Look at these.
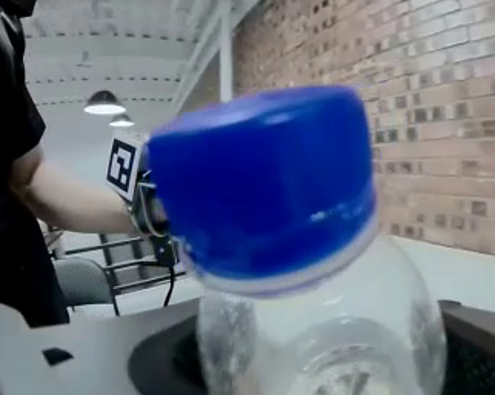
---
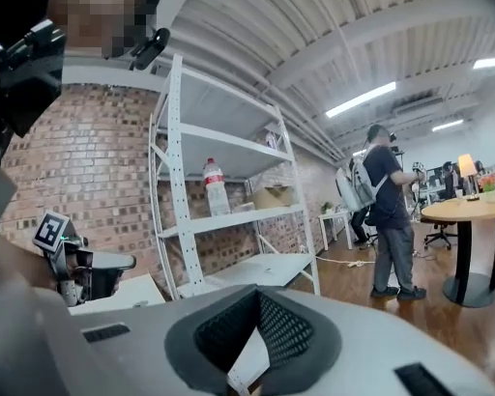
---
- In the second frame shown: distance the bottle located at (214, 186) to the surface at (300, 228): 1.87 meters
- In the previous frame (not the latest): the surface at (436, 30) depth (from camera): 0.47 meters
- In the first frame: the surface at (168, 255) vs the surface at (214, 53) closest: the surface at (168, 255)
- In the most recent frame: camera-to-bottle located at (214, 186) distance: 0.73 meters
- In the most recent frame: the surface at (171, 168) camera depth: 0.51 meters
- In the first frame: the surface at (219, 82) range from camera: 2.60 meters
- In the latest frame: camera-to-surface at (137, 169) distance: 0.95 meters
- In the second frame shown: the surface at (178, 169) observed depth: 0.53 meters
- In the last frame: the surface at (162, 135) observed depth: 1.14 meters
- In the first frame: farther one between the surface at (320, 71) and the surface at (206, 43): the surface at (206, 43)
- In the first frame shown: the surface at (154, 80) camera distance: 5.19 meters
